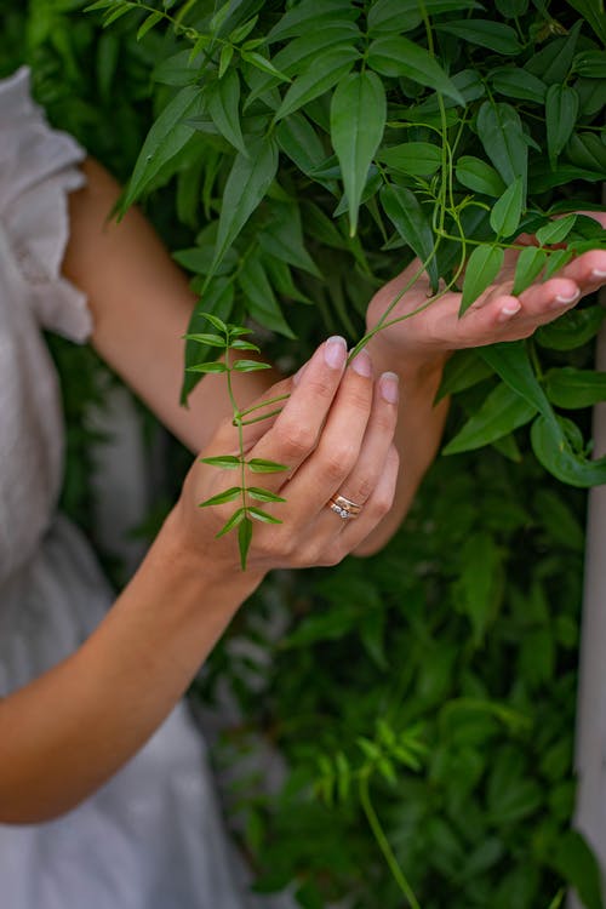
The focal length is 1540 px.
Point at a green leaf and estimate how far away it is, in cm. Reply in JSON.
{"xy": [356, 132], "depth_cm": 78.3}
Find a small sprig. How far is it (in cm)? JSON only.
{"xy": [239, 419], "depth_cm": 89.9}
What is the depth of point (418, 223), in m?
0.872
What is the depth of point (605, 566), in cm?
108.8
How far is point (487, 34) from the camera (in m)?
0.866
